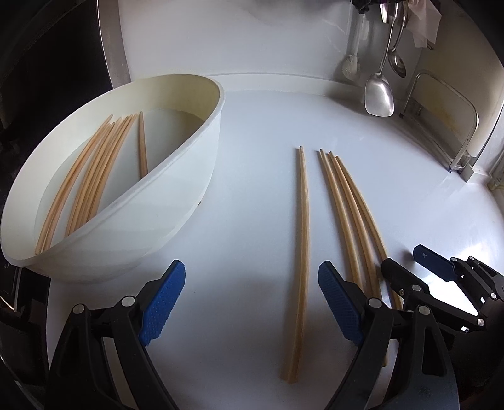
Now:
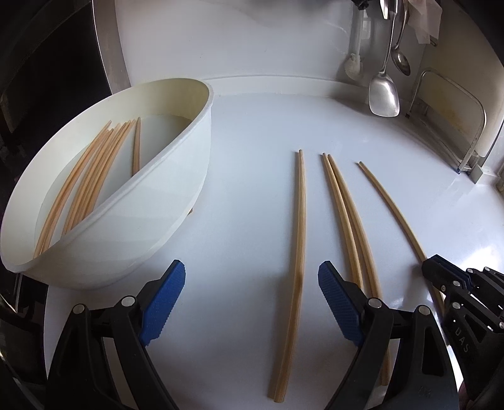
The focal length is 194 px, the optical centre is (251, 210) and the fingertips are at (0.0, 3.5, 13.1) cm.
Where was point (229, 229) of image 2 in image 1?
[234, 224]
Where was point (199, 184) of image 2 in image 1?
[208, 179]
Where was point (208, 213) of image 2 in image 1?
[211, 211]
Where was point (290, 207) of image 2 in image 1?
[292, 202]
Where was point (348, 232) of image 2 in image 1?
[347, 230]
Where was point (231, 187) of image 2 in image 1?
[236, 183]
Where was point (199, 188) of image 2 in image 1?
[206, 185]
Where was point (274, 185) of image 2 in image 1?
[276, 181]
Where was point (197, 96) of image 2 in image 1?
[202, 92]
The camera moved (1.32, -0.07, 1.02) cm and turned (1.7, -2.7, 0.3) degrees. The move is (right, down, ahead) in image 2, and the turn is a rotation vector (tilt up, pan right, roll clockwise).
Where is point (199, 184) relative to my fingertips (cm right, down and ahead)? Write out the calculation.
Same point in image 1: (208, 179)
Lens distortion: small
Without the rotation = (208, 179) rotated by (-1.7, 2.7, -0.3) degrees = (218, 185)
Disparity in x = 218 − 199 = 19 px
Pixels from centre = 218 − 251 = -33 px
Depth = (focal length × move right − pixels from centre × move ahead) ÷ disparity = (194 × 1.32 − (-33) × 1.02) ÷ 19 = (256.08 − (-33.66)) ÷ 19 = 289.74 ÷ 19 = 15.2 cm
Right of the camera ≈ -4.3 cm
Down from the camera ≈ -2.2 cm
Offset = (right, down, depth) − fingertips = (-4.3, -2.2, 15.2) − (0.0, 3.5, 13.1) = (-4.3, -5.7, 2.1) cm
Would the fingertips close on that exact spot? no
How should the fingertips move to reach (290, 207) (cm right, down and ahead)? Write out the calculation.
Same point in image 1: (292, 202)
Lens distortion: small
Without the rotation = (292, 202) rotated by (-1.7, 2.7, -0.3) degrees = (302, 207)
Disparity in x = 302 − 290 = 12 px
Pixels from centre = 302 − 251 = 51 px
Depth = (focal length × move right − pixels from centre × move ahead) ÷ disparity = (194 × 1.32 − 51 × 1.02) ÷ 12 = (256.08 − 52.02) ÷ 12 = 204.06 ÷ 12 = 17.0 cm
Right of the camera = (x − centre x) × depth ÷ focal length = (290 − 251) × 17.0 ÷ 194 = 3.4 cm
Down from the camera = (y − centre y) × depth ÷ focal length = (207 − 210) × 17.0 ÷ 194 = -0.3 cm
Offset = (right, down, depth) − fingertips = (3.4, -0.3, 17.0) − (0.0, 3.5, 13.1) = (3.4, -3.8, 3.9) cm
Would the fingertips close on that exact spot? no
